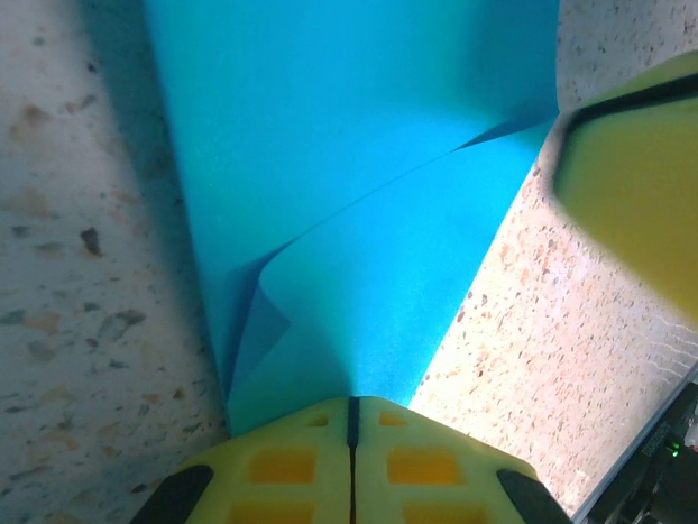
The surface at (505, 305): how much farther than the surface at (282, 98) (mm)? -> 64
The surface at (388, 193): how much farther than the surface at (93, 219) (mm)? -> 29
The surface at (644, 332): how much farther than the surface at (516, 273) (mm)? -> 115
